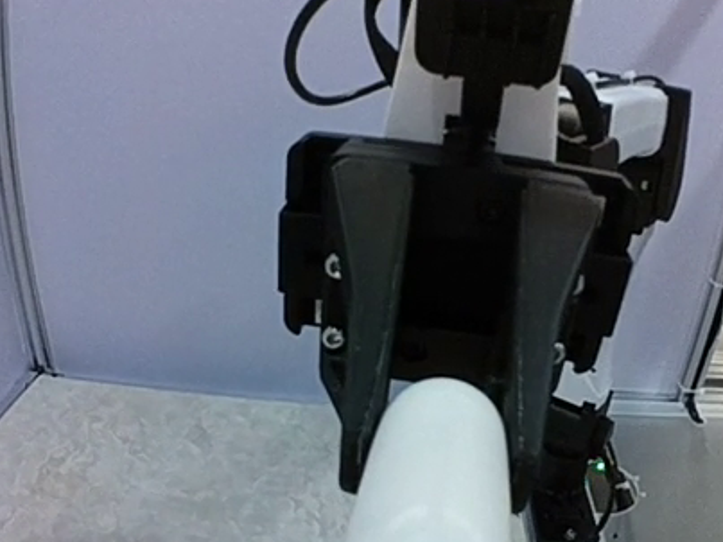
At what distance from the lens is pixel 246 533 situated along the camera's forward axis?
0.593m

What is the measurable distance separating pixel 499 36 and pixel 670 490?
69.9cm

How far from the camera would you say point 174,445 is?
72.1 centimetres

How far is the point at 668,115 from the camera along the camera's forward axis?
0.442 m

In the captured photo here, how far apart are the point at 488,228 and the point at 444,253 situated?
0.049 ft

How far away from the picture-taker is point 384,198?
0.143 m

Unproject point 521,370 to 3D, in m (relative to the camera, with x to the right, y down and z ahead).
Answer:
(0.030, 0.019, 0.113)

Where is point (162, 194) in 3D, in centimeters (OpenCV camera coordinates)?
(-27.0, -10.5, 79.8)

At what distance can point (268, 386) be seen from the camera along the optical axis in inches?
35.27

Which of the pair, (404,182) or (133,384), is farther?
(133,384)

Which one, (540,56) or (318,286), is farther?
(318,286)

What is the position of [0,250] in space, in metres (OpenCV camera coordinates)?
(-0.541, -0.039, 0.812)

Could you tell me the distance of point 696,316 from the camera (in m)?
0.789

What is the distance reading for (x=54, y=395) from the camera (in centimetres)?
80.6

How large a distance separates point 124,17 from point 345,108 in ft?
1.043

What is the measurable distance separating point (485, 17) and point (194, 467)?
66.8 cm

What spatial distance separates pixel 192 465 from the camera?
0.689m

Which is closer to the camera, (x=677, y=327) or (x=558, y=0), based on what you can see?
(x=558, y=0)

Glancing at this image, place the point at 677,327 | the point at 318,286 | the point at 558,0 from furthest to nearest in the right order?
the point at 677,327 > the point at 318,286 > the point at 558,0

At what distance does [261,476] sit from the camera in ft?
2.224

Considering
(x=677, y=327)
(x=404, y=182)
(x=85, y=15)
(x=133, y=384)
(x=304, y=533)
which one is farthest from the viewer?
(x=133, y=384)

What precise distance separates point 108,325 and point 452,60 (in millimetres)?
863

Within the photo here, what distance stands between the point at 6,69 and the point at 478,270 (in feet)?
2.774
